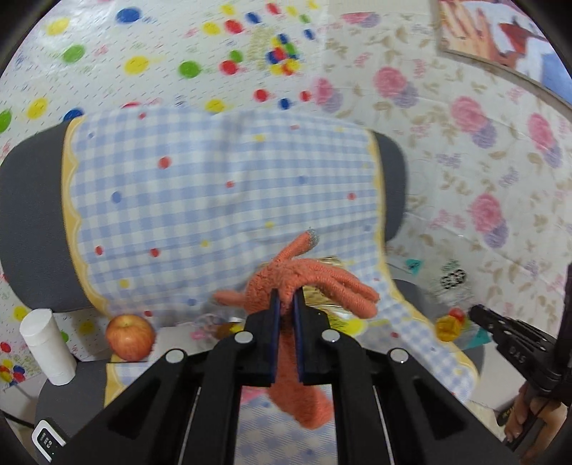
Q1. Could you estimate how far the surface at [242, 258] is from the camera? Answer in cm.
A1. Close to 33.4 cm.

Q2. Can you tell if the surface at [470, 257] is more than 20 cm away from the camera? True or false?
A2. true

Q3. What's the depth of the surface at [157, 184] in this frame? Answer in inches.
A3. Around 9.4 in.

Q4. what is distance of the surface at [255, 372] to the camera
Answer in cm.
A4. About 6.3 cm.

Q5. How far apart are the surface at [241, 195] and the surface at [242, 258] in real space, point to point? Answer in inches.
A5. About 3.8 in, straight-line.

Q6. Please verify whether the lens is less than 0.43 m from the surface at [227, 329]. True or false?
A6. true

